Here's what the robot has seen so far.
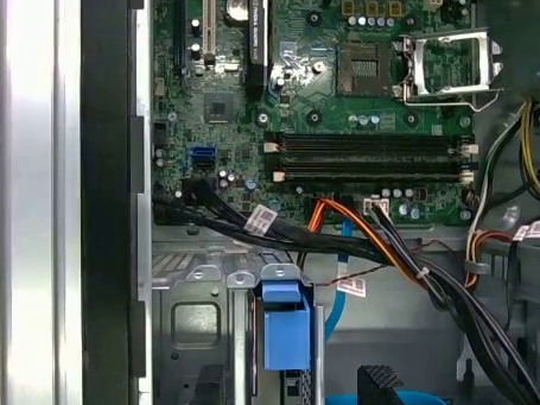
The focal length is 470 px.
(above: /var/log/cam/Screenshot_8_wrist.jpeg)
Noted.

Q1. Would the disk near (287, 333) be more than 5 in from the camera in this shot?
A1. yes

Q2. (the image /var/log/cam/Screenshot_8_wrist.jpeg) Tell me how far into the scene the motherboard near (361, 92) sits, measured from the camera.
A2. 14.0 in

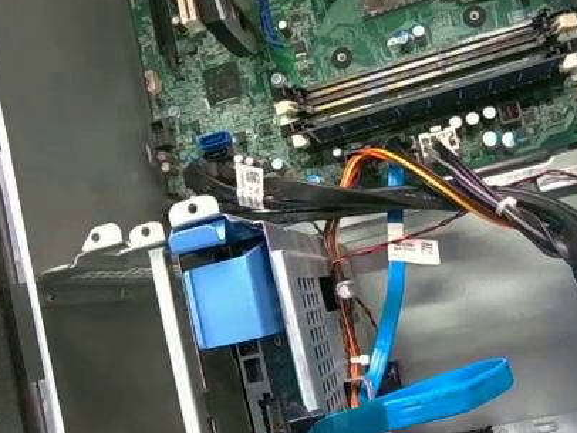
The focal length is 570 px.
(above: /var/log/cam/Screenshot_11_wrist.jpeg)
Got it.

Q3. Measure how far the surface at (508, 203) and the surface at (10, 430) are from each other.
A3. 8.0 in

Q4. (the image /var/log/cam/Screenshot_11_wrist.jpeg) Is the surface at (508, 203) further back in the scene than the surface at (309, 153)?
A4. no

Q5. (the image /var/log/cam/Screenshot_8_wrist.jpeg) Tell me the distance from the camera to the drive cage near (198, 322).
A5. 14.1 in

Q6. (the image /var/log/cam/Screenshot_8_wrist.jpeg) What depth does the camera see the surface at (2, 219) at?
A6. 13.8 in

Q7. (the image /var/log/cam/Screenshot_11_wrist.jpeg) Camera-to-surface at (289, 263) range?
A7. 7.7 in

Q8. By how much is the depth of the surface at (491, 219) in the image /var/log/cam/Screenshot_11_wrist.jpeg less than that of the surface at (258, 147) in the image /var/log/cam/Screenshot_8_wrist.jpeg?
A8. 4.2 in

